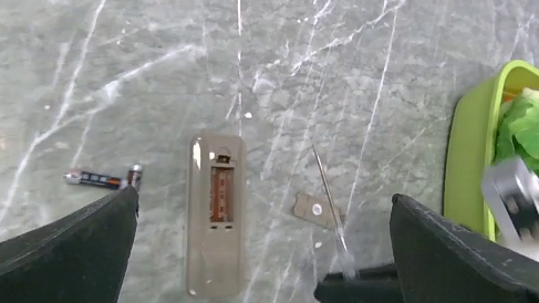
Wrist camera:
Suppose you stand behind the camera facing the same way. Which shoulder, left or right, is the lime-green bowl at [463, 148] farther from?
1: right
2: left
2
If an object sitting exactly at the photo's centre swapped places with the lime-green bowl at [463, 148], which way would that object move, left or right?
1: right
2: left
1
